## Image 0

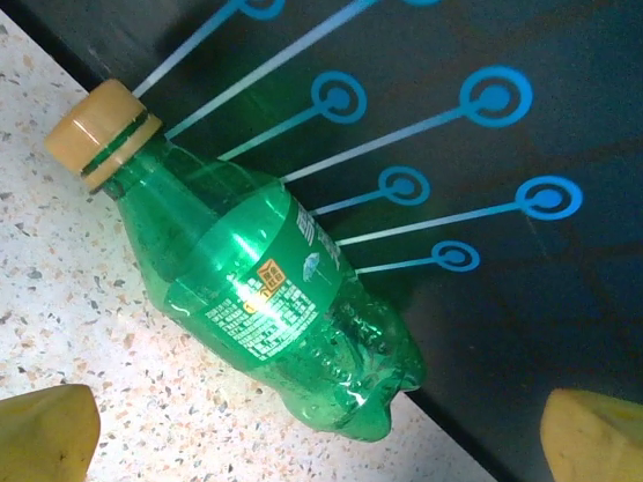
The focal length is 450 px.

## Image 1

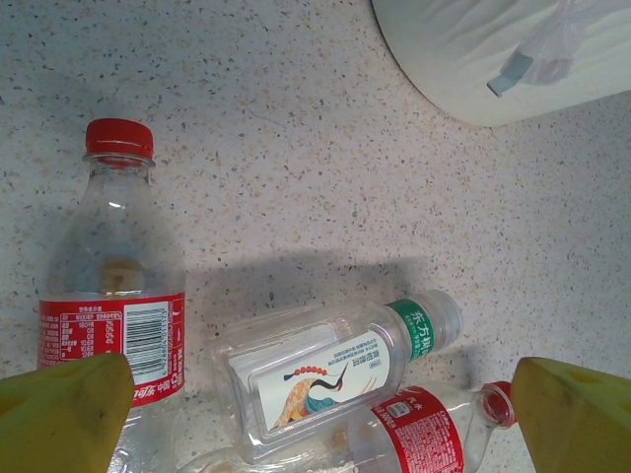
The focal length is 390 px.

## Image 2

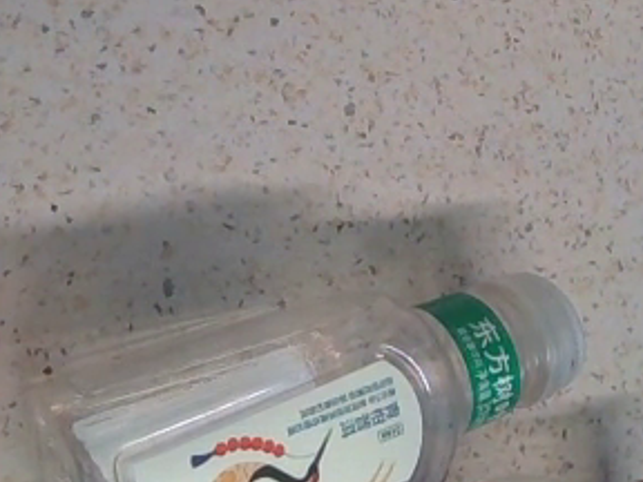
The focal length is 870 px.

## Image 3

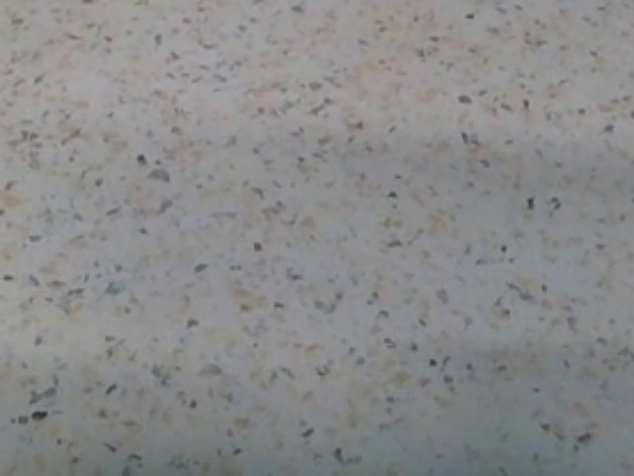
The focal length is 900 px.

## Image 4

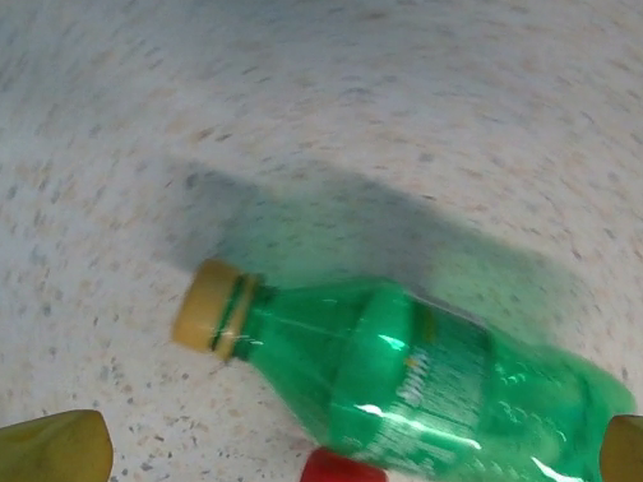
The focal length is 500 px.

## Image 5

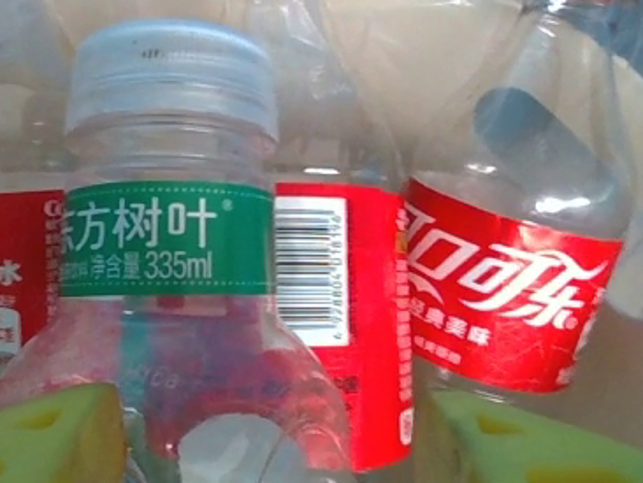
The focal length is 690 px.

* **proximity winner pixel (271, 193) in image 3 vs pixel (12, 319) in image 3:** pixel (12, 319) in image 3
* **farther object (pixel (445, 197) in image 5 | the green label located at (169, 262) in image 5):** pixel (445, 197) in image 5
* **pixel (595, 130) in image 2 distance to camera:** 34.3 cm
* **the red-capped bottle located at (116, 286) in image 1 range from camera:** 16.2 cm
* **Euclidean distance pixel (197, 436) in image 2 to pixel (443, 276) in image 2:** 13.0 cm
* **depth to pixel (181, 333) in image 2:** 26.3 cm
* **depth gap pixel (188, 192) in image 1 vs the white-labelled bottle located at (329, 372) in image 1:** 3.3 cm
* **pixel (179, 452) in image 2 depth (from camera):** 20.3 cm
